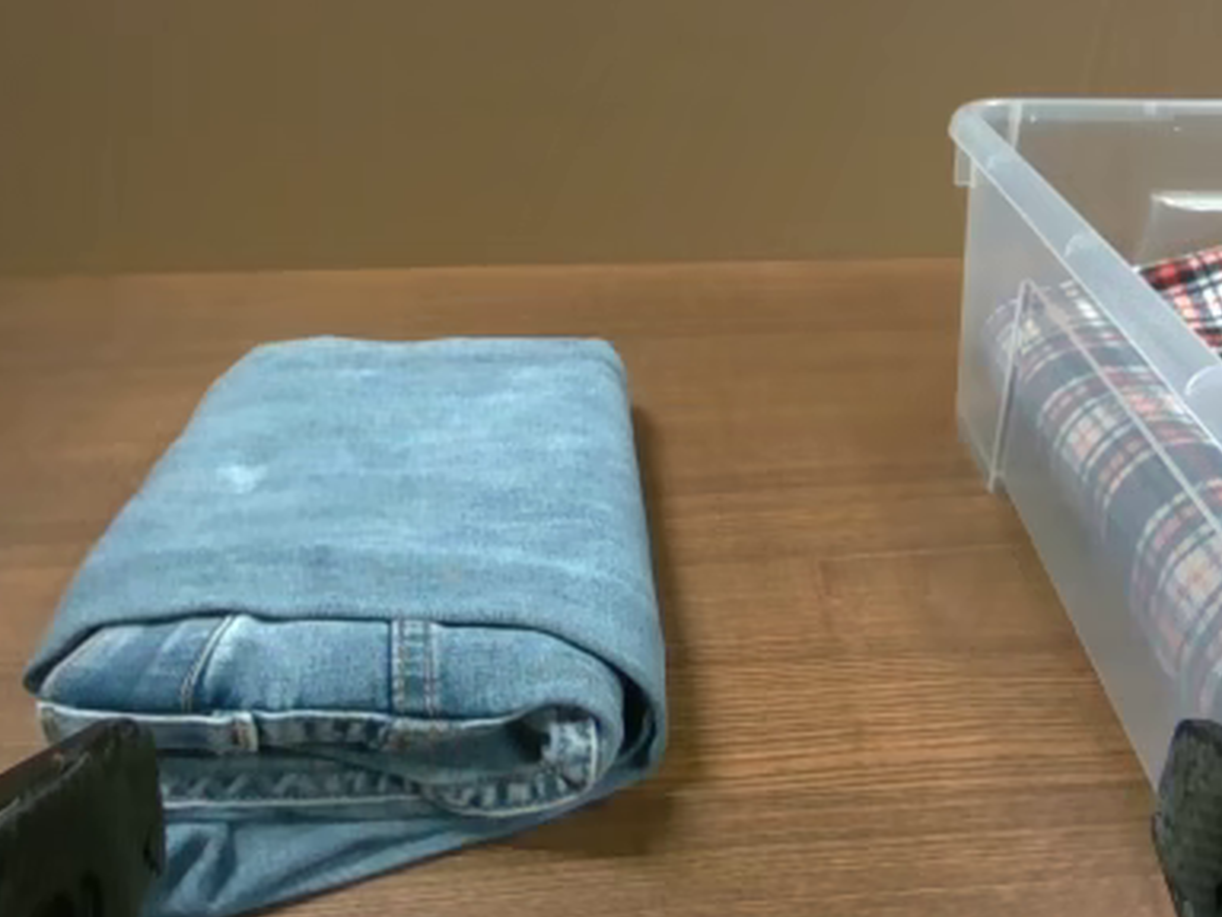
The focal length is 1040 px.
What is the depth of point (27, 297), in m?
0.581
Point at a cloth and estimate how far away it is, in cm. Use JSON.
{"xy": [358, 612], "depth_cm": 28.1}
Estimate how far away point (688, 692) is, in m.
0.327
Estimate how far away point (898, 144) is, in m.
0.591
